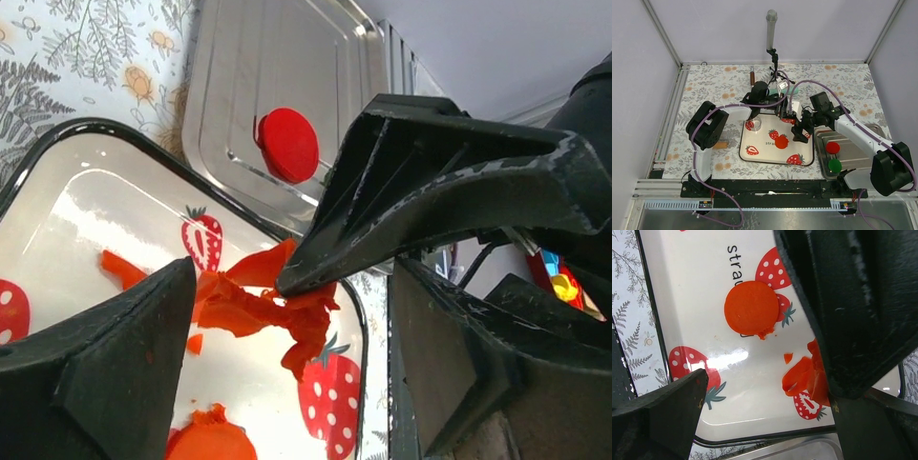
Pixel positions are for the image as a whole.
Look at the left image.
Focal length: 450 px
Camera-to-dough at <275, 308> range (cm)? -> 16.5 cm
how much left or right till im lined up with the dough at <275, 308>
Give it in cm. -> left by 0.8 cm
